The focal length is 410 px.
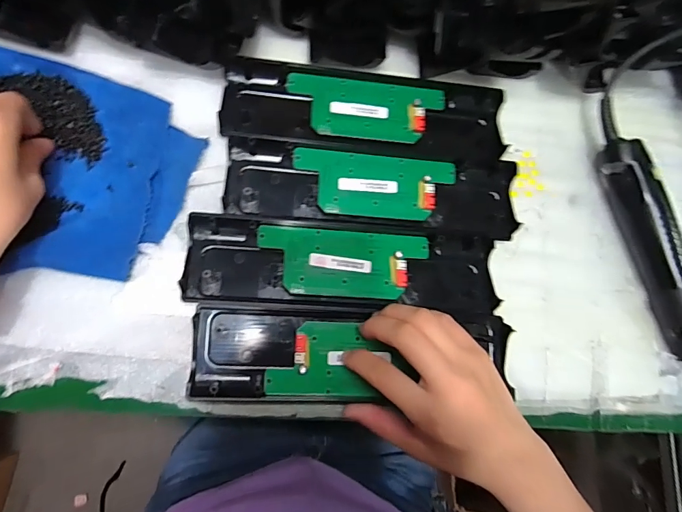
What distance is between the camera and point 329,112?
1.141ft

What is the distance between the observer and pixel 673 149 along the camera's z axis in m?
0.427

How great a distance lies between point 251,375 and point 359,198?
0.542 ft

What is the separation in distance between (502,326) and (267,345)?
0.191 metres

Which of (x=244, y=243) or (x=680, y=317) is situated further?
(x=680, y=317)

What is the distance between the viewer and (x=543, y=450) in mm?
288

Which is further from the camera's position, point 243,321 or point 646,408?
point 646,408

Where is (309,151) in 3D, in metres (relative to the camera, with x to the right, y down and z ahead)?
(-0.027, -0.088, 0.338)

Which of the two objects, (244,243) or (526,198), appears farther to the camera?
(526,198)

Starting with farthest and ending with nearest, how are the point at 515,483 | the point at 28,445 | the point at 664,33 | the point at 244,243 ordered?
the point at 28,445, the point at 664,33, the point at 244,243, the point at 515,483

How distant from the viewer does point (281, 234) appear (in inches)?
12.69

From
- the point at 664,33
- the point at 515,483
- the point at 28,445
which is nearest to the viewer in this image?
the point at 515,483

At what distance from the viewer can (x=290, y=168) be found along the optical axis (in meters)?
0.340

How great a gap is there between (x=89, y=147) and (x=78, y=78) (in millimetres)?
61

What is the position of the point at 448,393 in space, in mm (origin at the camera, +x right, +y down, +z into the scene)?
(67, 86, 259)

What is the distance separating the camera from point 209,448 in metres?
0.442

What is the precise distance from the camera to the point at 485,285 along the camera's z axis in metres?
0.343

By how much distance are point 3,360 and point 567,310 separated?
0.448 m

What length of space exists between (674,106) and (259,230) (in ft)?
1.423

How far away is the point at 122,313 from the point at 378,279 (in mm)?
197

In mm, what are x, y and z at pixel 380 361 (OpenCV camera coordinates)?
(26, 72, 280)

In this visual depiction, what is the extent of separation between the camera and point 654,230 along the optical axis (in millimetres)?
365

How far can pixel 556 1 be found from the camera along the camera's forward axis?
0.317 metres
